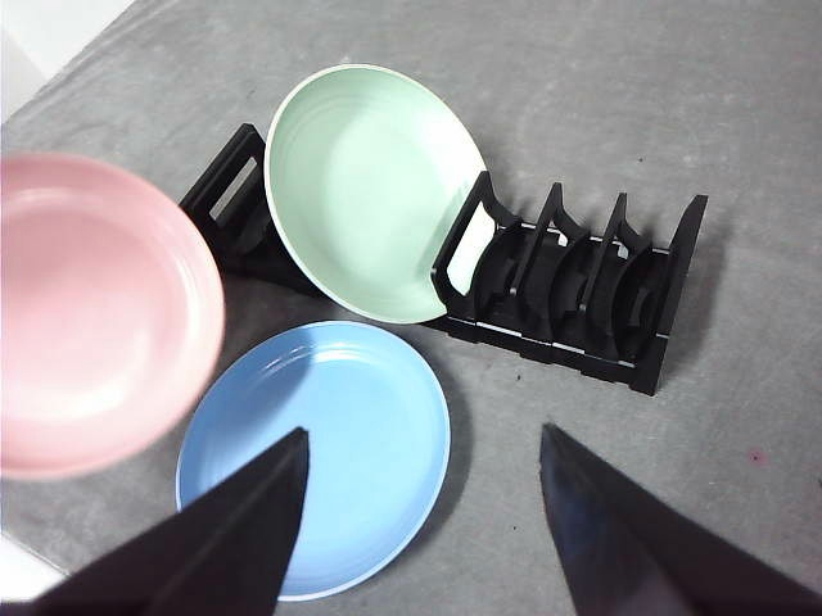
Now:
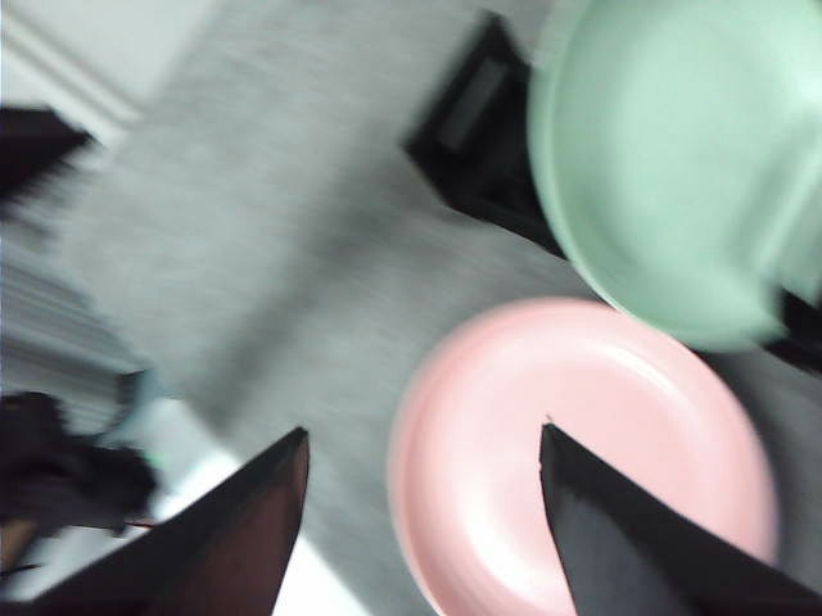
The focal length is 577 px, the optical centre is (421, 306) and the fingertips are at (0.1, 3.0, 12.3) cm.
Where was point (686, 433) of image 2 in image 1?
[403, 398]
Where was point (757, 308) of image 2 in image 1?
[435, 301]
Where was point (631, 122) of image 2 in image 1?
[339, 183]
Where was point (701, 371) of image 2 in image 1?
[407, 350]
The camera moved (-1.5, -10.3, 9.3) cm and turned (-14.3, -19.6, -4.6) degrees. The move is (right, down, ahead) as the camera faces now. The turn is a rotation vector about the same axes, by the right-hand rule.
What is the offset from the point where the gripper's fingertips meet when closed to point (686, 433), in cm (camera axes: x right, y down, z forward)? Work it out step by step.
In image 1: (403, 398)
Lens distortion: small
Corrected for the turn = (403, 398) rotated by (14.3, 19.6, 4.6) degrees = (605, 259)
Parallax in y = 259 − 433 = -174 px
Pixels from centre = 259 − 306 = -47 px
Depth = (focal length × move down − pixels from centre × move ahead) / parallax = (577 × (-10.3) − (-47) × 9.3) / (-174) = (-5943.1 − (-437.1)) / (-174) = -5506 / (-174) = 31.6 cm
Right of the camera = (x − centre x) × depth / focal length = (686 − 421) × 31.6 / 577 = 14.5 cm
Down from the camera = (y − centre y) × depth / focal length = (433 − 306) × 31.6 / 577 = 7.0 cm
Offset = (right, down, depth) − fingertips = (14.5, 7.0, 31.6) − (0.1, 3.0, 12.3) = (14.4, 4.0, 19.3) cm
Would closing now pinch that exact spot? no
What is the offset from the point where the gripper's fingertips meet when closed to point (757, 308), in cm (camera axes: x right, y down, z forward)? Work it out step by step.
In image 1: (435, 301)
Lens distortion: small
Corrected for the turn = (435, 301) rotated by (14.3, 19.6, 4.6) degrees = (654, 156)
Parallax in y = 156 − 308 = -152 px
Pixels from centre = 156 − 306 = -150 px
Depth = (focal length × move down − pixels from centre × move ahead) / parallax = (577 × (-10.3) − (-150) × 9.3) / (-152) = (-5943.1 − (-1395)) / (-152) = -4548.1 / (-152) = 29.9 cm
Right of the camera ≈ 17.2 cm
Down from the camera ≈ 0.1 cm
Offset = (right, down, depth) − fingertips = (17.2, 0.1, 29.9) − (0.1, 3.0, 12.3) = (17.1, -2.9, 17.6) cm
Would closing now pinch that exact spot? no
